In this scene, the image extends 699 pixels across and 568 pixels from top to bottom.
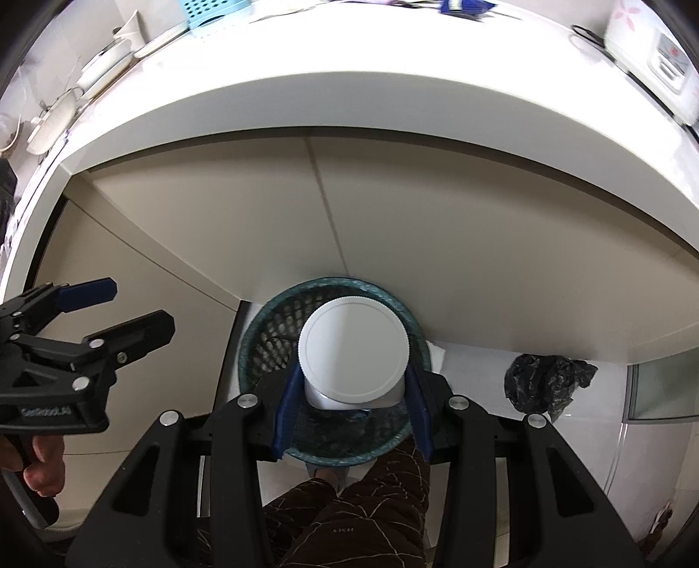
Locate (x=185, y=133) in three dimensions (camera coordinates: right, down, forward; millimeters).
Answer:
(-127, -113, 148)

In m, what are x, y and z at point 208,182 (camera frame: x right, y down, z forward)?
(-0.158, -0.108, 0.242)

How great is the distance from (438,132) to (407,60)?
0.04m

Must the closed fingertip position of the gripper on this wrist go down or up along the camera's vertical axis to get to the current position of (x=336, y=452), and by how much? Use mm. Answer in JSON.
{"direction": "down", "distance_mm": 205}

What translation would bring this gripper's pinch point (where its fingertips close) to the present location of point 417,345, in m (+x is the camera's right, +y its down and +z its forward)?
(0.087, 0.052, 0.248)

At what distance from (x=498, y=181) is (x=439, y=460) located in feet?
0.58

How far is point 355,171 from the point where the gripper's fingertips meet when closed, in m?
0.14

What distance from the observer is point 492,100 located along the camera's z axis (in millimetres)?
93

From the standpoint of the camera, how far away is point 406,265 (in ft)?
1.10

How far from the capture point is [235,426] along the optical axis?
0.204 feet

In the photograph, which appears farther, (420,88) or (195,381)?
(195,381)

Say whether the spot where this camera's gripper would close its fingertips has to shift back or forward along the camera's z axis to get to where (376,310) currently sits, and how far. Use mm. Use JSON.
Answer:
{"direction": "back", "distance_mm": 31}

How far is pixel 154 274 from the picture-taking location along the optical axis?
47.8 centimetres

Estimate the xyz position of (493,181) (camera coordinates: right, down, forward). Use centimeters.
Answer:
(9.8, -7.4, 16.5)

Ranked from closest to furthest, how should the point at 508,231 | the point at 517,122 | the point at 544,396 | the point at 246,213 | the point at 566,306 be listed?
the point at 517,122 < the point at 508,231 < the point at 246,213 < the point at 566,306 < the point at 544,396

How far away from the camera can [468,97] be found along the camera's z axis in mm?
97

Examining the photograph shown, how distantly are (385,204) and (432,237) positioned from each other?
63 mm

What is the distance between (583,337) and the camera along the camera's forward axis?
1.446 ft

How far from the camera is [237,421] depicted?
0.210 ft

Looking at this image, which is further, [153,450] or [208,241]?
[208,241]

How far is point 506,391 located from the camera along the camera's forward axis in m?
0.76

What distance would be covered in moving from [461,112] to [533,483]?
14.9cm

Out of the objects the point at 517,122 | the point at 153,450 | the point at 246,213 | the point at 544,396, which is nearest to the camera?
the point at 153,450

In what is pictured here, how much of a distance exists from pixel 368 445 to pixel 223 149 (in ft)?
1.31

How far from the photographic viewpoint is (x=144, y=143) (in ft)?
0.51

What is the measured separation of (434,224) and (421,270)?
10.8 cm
